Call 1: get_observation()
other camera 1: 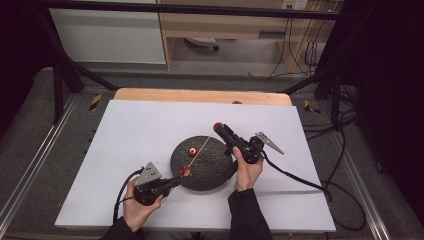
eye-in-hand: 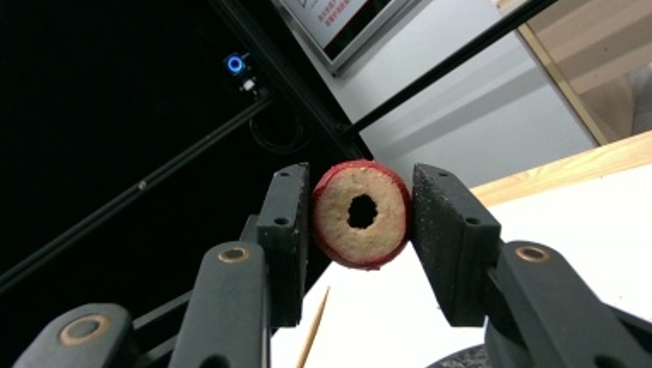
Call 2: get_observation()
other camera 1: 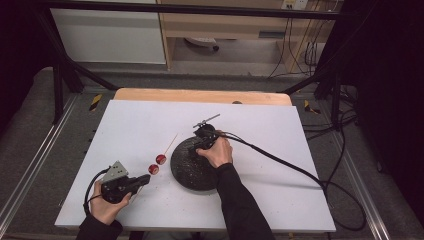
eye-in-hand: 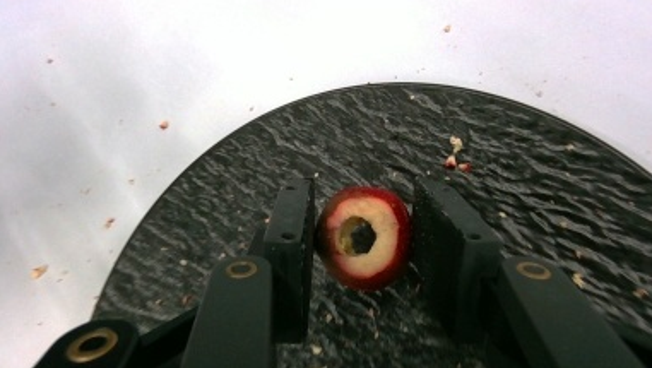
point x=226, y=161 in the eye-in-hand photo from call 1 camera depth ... 1.59m
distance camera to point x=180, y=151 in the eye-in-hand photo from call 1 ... 1.47m
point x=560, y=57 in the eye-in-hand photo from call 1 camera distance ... 1.39m
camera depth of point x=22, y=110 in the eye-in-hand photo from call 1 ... 1.20m
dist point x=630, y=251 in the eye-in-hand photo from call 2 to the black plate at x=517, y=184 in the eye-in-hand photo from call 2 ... 0.04m
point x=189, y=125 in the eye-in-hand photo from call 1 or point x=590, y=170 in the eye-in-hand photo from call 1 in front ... Point x=590, y=170 in the eye-in-hand photo from call 1
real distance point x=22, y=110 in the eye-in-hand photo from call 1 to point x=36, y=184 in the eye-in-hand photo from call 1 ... 0.25m
